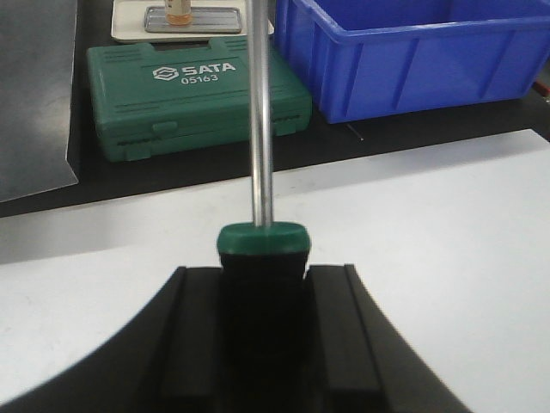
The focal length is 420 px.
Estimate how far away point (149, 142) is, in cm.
64.1
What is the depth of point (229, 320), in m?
0.10
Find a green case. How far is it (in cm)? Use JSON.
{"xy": [167, 101], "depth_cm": 65.4}
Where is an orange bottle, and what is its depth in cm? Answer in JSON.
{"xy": [174, 15], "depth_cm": 101.2}
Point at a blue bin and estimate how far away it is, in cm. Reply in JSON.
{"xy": [371, 58], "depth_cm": 68.2}
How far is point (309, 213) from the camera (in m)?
0.65
